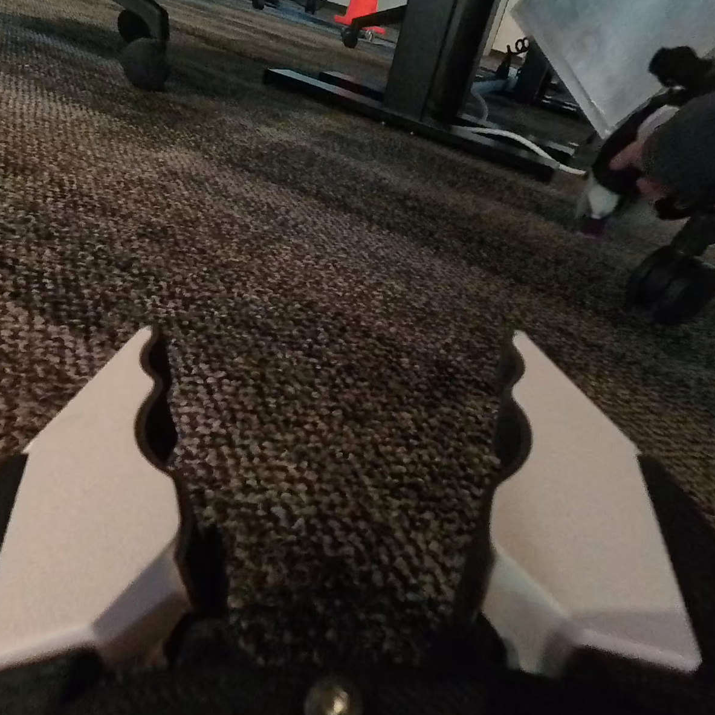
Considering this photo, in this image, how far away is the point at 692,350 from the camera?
42.0 centimetres

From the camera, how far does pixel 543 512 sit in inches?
3.02

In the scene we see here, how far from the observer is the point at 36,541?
6.8 centimetres

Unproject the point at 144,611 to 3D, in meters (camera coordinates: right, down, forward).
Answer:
(-0.028, 0.033, 0.062)

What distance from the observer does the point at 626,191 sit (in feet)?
1.787

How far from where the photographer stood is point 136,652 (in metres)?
0.062

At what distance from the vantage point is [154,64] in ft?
2.211

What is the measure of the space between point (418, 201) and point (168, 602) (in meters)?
0.561

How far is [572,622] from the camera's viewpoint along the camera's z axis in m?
0.062

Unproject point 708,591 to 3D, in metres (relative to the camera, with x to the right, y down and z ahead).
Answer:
(0.047, 0.032, 0.066)

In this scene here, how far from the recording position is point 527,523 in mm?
75

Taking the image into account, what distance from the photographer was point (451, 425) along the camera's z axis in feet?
0.868

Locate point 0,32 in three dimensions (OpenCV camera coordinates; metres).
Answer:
(-0.567, -0.514, 0.775)
